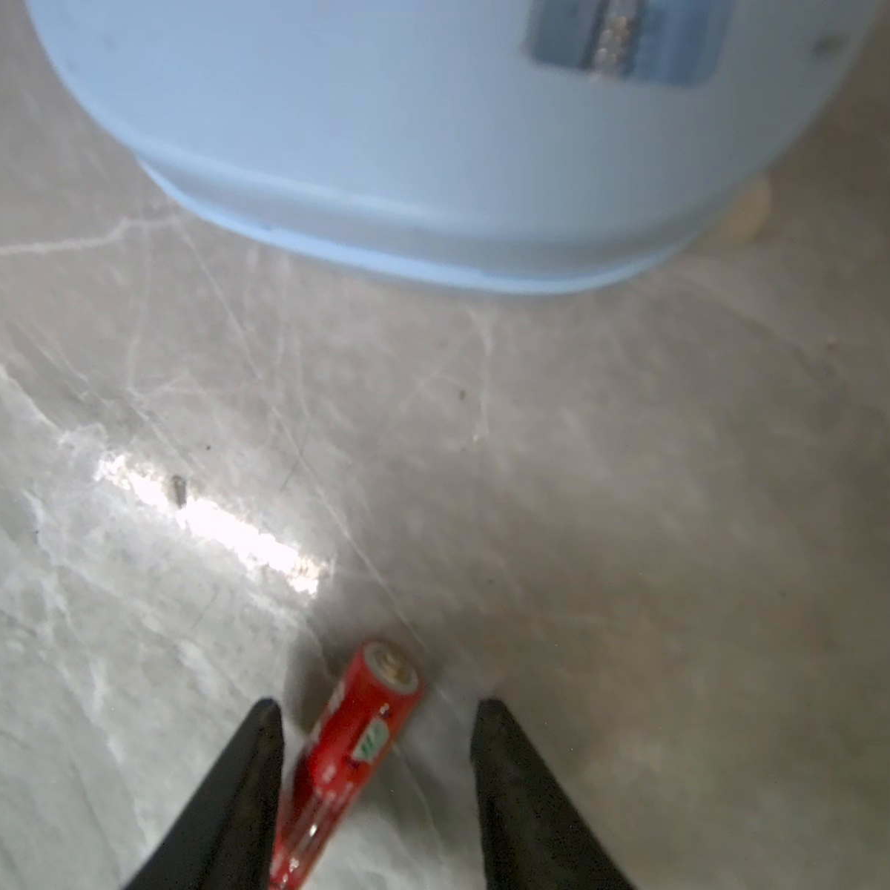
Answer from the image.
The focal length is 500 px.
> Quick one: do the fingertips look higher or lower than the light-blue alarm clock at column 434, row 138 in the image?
lower
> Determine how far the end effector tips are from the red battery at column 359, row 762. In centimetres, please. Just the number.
0.6
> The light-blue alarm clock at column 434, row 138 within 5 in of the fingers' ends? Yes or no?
yes
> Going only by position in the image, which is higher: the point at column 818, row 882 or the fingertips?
the fingertips
